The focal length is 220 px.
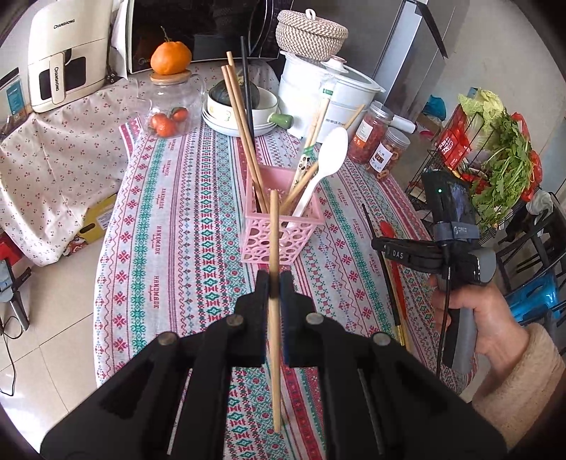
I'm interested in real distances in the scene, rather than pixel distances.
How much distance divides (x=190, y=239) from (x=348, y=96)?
1.273ft

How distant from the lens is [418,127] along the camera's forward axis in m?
1.988

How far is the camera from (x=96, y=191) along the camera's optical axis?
44.5cm

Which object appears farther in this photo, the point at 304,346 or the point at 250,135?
the point at 250,135

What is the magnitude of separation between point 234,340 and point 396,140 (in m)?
0.451

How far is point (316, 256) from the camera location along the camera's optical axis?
0.301 m

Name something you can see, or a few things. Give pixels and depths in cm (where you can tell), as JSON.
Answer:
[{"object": "wooden chopstick", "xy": [274, 311], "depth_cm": 12.4}, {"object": "white plastic spoon", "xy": [327, 161], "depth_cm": 21.5}, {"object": "patterned tablecloth", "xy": [184, 226], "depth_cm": 28.0}, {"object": "pink utensil holder", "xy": [283, 226]}]

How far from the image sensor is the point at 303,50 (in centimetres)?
37.0

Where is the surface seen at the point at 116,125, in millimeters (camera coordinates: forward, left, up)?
(414, 407, 252)

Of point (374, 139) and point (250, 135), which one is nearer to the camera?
point (250, 135)

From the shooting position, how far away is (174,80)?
0.307 m

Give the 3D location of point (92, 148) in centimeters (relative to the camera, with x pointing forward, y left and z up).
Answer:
(39.7, 47.3, 19.4)

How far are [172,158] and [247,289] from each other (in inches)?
10.51

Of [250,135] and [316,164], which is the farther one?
[316,164]

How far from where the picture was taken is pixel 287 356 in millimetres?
66

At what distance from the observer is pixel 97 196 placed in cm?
44.1

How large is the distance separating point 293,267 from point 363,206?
0.199 meters

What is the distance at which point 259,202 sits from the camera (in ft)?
0.776
